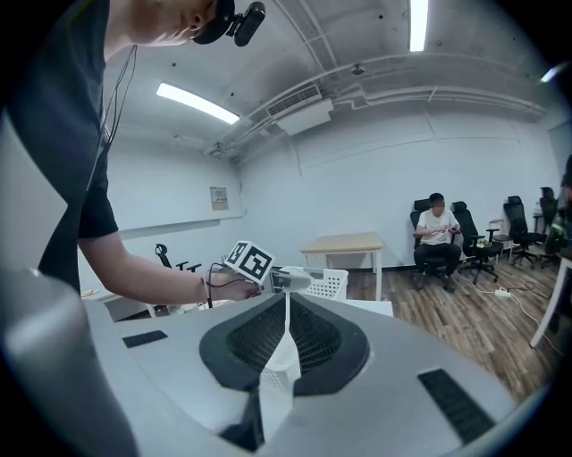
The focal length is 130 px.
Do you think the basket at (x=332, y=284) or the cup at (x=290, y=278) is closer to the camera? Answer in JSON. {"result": "cup"}
